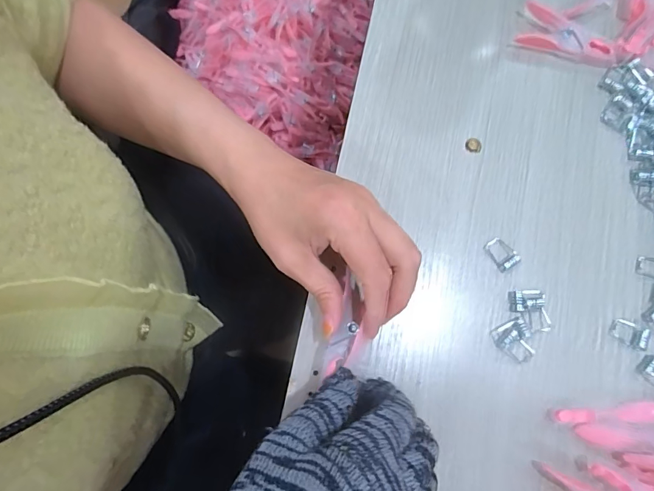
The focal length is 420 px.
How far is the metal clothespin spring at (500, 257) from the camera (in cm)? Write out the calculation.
Opposite edges: (491, 239), (513, 268)
Real size: about 2.5 cm
Size in the image = sqrt((513 - 491)^2 + (268 - 239)^2) = 36 px
Depth = focal length * real size / size in the image = 420 * 2.5 / 36 = 29.2 cm
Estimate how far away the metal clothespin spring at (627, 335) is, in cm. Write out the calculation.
Opposite edges: (610, 326), (649, 341)
Real size: about 2.8 cm
Size in the image = sqrt((649 - 610)^2 + (341 - 326)^2) = 42 px
Depth = focal length * real size / size in the image = 420 * 2.8 / 42 = 28.0 cm
